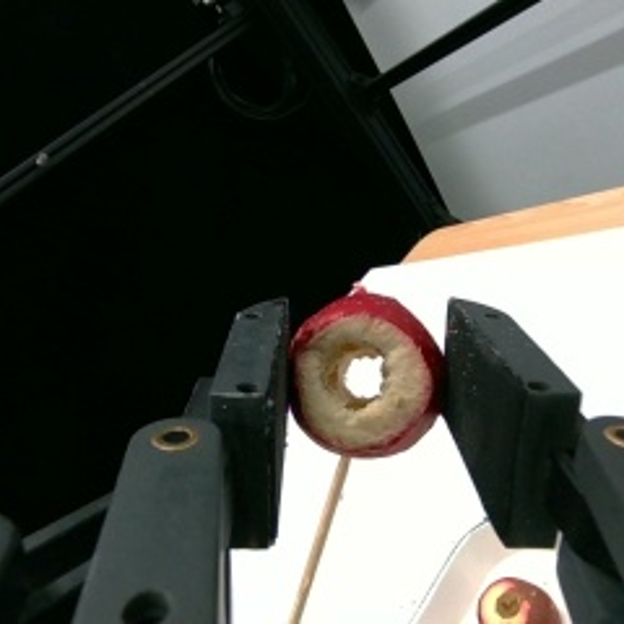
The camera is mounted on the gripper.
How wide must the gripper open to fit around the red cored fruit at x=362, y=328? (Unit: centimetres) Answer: 2.6
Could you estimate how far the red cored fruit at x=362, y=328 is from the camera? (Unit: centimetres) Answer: 8.8
